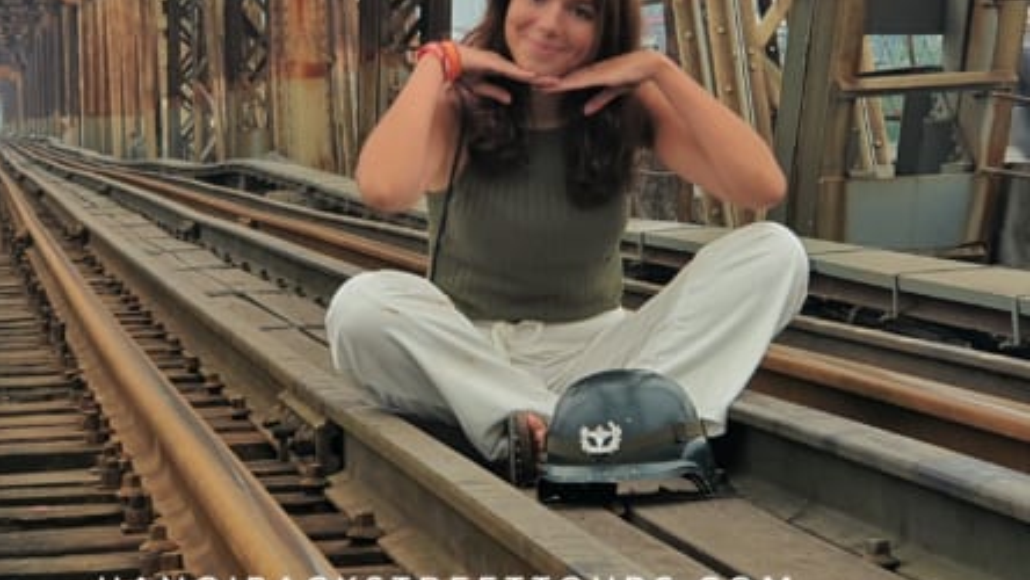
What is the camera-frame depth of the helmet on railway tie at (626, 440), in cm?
365.2
